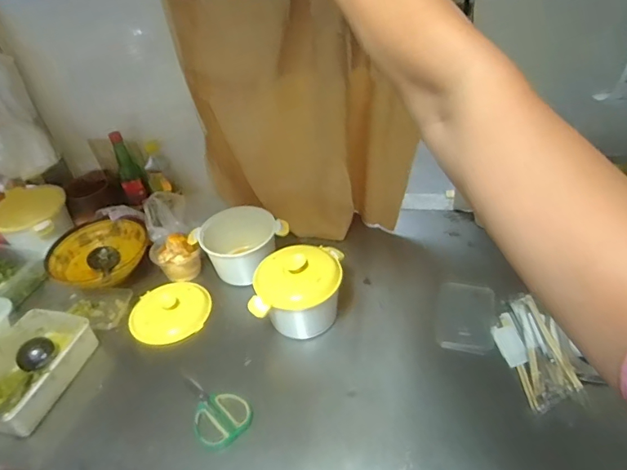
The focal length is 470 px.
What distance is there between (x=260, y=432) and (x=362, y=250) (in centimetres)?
61.1

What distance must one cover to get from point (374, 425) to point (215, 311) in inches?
17.96

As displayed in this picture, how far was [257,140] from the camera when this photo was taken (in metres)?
1.19

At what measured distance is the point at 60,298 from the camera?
48.41 inches

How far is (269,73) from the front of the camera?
3.553 ft

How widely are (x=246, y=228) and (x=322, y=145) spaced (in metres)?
0.28

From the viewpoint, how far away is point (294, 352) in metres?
1.02

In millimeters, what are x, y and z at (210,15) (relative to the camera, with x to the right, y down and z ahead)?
(-217, -465, 1018)

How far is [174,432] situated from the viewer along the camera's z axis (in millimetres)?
892

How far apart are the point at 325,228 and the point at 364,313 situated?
272mm

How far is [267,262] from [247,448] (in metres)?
0.35

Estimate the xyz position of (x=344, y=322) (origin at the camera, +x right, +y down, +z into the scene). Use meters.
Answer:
(0.074, 0.203, 1.092)

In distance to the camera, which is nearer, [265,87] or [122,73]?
[265,87]

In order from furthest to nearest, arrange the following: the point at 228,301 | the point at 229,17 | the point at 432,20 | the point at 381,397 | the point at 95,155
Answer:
the point at 95,155, the point at 228,301, the point at 229,17, the point at 381,397, the point at 432,20

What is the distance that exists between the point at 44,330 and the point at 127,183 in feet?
1.53

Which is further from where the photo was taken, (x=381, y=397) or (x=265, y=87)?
(x=265, y=87)

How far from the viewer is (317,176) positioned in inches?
47.50

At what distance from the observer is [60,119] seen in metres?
1.37

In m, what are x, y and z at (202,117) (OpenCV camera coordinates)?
(-0.271, -0.287, 1.179)

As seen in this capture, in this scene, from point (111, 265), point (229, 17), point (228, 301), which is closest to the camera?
point (229, 17)

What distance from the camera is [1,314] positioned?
1.11 meters

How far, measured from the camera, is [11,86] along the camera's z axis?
124.1 centimetres
